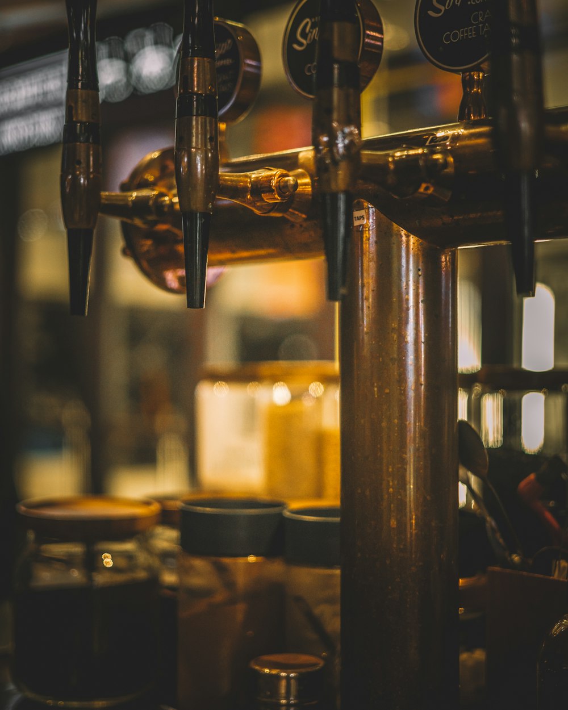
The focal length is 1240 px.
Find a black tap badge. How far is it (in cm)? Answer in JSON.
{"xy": [226, 66], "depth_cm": 97.0}
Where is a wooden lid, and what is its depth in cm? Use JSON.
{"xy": [88, 517], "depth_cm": 99.3}
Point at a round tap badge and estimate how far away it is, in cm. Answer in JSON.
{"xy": [236, 70], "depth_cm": 96.2}
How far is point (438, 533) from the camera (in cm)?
82.5
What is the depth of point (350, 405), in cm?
83.7
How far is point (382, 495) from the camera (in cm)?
82.1
